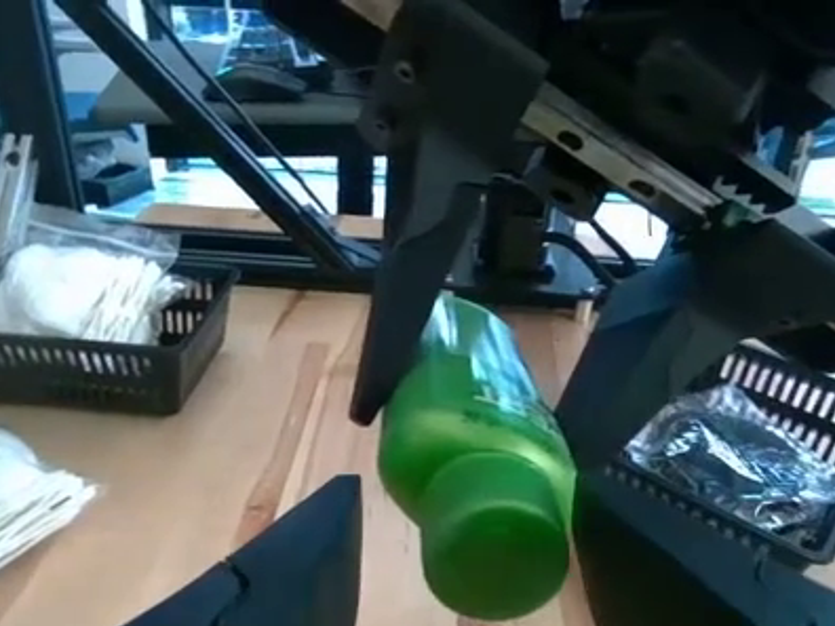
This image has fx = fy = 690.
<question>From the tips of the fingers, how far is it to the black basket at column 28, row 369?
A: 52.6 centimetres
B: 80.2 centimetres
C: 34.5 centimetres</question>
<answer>C</answer>
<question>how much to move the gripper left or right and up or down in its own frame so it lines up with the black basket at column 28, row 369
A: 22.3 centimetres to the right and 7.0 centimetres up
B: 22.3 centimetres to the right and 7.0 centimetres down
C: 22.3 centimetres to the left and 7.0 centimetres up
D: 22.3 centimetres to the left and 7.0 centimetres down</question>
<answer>D</answer>
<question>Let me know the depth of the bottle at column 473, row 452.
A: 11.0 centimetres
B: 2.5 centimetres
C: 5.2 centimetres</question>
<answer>A</answer>
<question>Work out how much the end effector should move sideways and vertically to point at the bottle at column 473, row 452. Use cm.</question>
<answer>0.1 centimetres to the left and 0.6 centimetres up.</answer>
